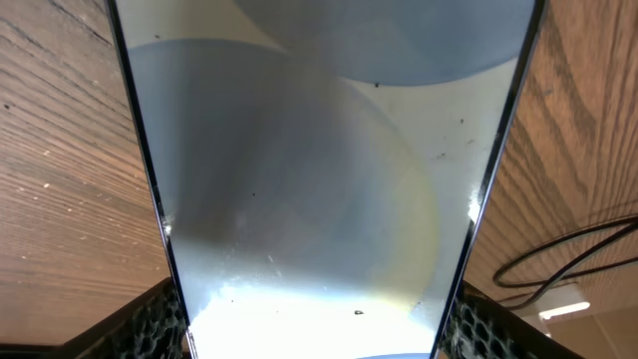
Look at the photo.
Question: vertical distance from gripper axis to the phone (tool frame)? Tell me briefly.
Answer: 6cm up.

Question: how far away is the phone from the camera in this shot
Tell me briefly.
Answer: Roughly 7cm.

